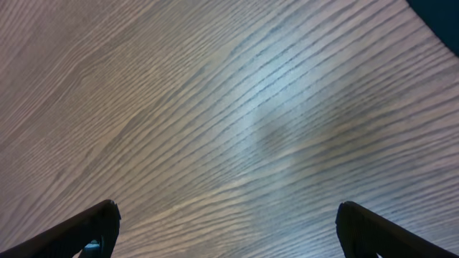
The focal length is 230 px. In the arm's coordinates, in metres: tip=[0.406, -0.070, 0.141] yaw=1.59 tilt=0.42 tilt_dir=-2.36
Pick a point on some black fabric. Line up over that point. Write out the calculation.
Black fabric: at (447, 21)
Where the gripper would land: (271, 144)
Offset right in the image ≈ 0.133 m
Offset up in the image ≈ 0.106 m
Image right, in the arm's axes = (cos(yaw), sin(yaw)) = (cos(1.59), sin(1.59)) = (-0.019, 1.000)
Image up, in the arm's axes = (-sin(yaw), cos(yaw)) = (-1.000, -0.019)
Move = offset right · image right + offset up · image up = 0.133 · (-0.019, 1.000) + 0.106 · (-1.000, -0.019) = (-0.109, 0.131) m
New position = tip + move = (0.406, -0.070) + (-0.109, 0.131) = (0.297, 0.061) m
Distance to move = √((-0.109)² + 0.131²) = 0.170 m
Lined up before the move (within 0.02 m)? 0.170 ≥ 0.02, so no
